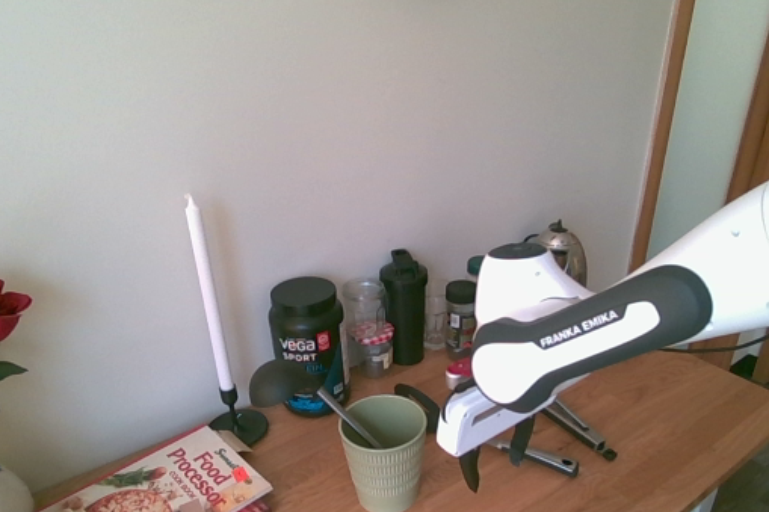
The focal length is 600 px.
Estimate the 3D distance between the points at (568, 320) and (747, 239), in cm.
15.1
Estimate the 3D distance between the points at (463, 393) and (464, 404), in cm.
1.4
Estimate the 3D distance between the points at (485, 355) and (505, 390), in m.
0.040
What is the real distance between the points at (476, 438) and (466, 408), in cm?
6.1
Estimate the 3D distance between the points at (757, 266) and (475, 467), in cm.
46.2
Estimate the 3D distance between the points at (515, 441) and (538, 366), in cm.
32.9
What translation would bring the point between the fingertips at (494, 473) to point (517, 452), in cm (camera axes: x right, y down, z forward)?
3.4, -2.9, 0.7
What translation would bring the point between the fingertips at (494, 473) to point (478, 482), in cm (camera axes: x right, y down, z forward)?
-2.8, 0.4, -3.9
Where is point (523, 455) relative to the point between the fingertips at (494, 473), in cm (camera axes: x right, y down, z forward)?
4.3, -2.5, 0.7
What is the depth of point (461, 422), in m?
0.733
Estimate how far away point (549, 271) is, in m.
0.663
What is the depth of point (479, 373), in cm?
61.3
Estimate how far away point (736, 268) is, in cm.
45.0
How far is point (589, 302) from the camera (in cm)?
51.7
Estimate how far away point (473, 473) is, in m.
0.809
